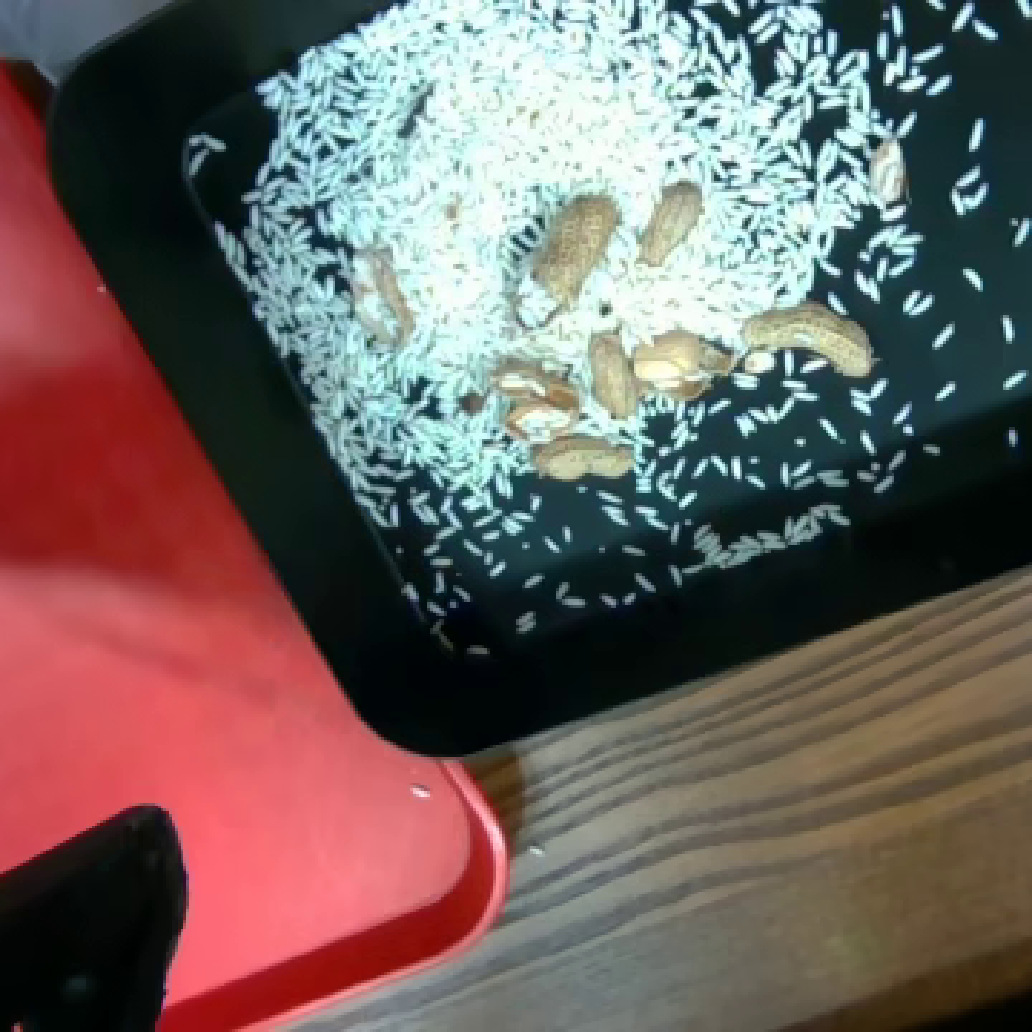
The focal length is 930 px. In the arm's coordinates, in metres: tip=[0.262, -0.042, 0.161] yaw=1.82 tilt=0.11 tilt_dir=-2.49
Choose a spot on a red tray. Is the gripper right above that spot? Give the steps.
Red tray: at (47, 669)
Where the gripper would land: (658, 446)
Error right in the image ≈ -0.193 m
Error up in the image ≈ -0.079 m
Image right, in the arm's axes = (cos(yaw), sin(yaw)) = (cos(1.82), sin(1.82)) = (-0.247, 0.969)
Image up, in the arm's axes = (-sin(yaw), cos(yaw)) = (-0.969, -0.247)
Move = error right * image right + error up * image up = -0.193 * (-0.247, 0.969) + (-0.079) * (-0.969, -0.247) = (0.124, -0.168) m
Target = tip + move = (0.262, -0.042) + (0.124, -0.168) = (0.386, -0.210) m
Length of the move = sqrt(0.124^2 + (-0.168)^2) = 0.209 m
Lined up (within 0.02 m)? 0.209 >= 0.02, so no
